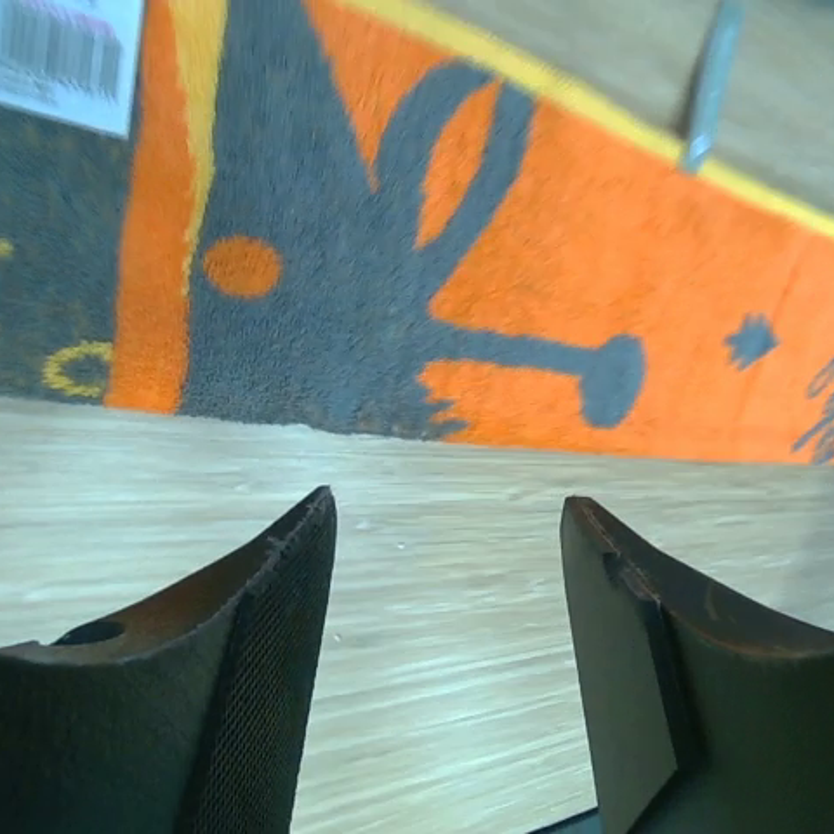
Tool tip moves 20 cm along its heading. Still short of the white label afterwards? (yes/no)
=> No
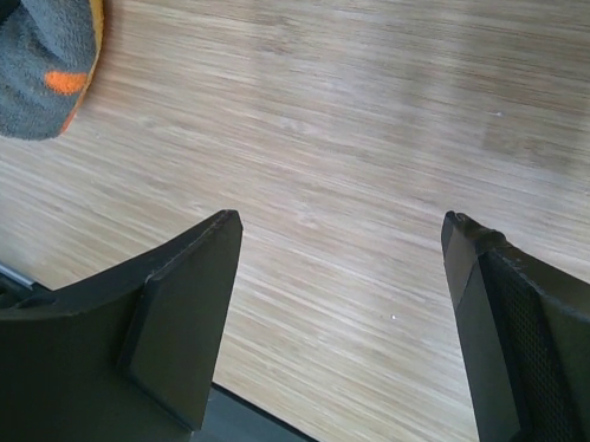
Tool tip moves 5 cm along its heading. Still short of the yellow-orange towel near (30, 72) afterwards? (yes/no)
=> Yes
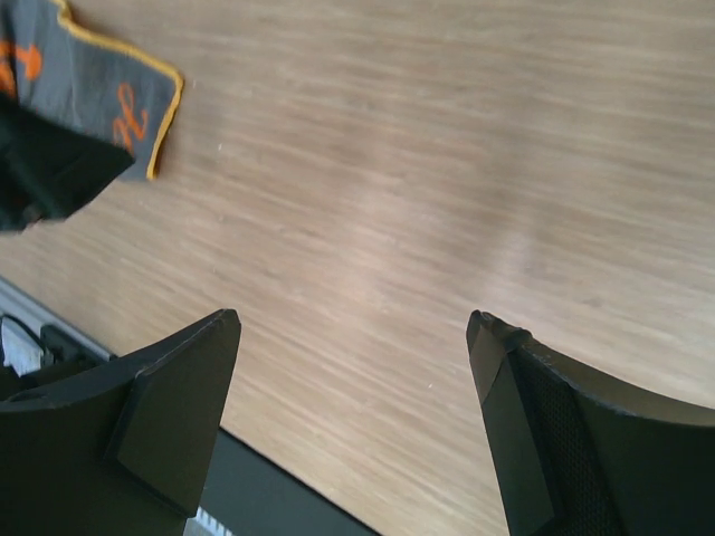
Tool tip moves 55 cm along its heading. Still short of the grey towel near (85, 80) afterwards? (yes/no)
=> No
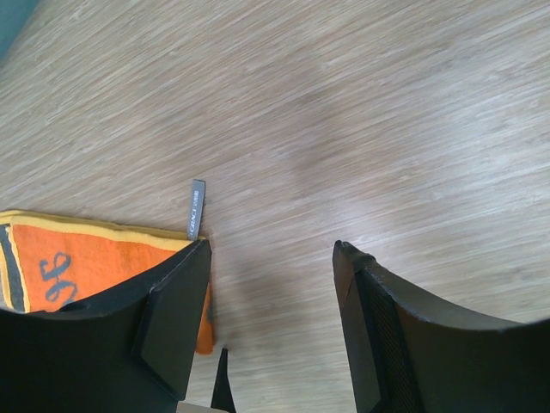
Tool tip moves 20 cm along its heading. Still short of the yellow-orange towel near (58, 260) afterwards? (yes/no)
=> No
